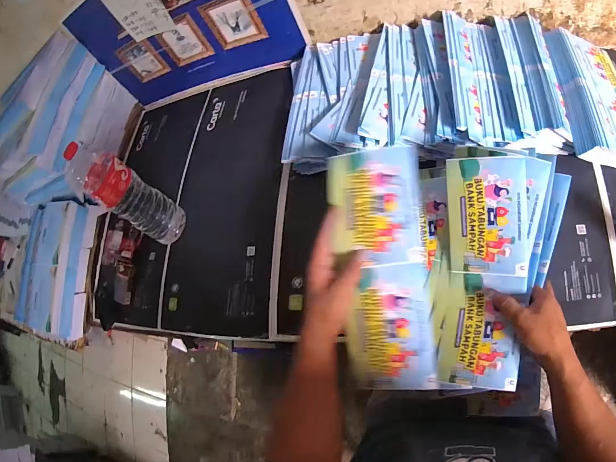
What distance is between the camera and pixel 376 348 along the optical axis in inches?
15.78

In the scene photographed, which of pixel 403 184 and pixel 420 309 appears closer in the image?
pixel 420 309

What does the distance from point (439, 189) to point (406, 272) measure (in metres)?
0.164

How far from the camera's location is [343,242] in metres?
0.434

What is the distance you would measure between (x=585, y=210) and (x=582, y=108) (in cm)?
18.1

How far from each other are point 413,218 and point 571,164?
1.100 ft

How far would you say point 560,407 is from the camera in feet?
0.946

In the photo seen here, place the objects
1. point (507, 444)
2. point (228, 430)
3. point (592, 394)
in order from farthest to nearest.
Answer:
point (228, 430) > point (507, 444) > point (592, 394)

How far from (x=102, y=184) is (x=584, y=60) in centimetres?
91.0

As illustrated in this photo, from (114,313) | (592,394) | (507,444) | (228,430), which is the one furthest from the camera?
(228,430)

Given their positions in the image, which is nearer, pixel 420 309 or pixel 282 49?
pixel 420 309

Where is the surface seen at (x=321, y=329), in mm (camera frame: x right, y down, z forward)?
(13, 117, 413)

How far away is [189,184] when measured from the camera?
78.1cm

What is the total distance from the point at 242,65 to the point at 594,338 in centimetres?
142.3

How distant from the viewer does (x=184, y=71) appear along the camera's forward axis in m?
0.847

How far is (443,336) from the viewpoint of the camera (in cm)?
42.9

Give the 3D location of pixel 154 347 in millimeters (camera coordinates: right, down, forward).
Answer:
(-843, 570, 1655)

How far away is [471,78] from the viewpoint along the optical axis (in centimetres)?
52.7

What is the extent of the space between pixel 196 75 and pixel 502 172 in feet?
2.611

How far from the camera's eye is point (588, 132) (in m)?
0.417

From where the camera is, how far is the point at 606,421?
24.5 centimetres

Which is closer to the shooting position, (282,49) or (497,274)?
(497,274)

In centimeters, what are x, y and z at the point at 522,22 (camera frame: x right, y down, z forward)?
(39.6, -44.3, 52.4)
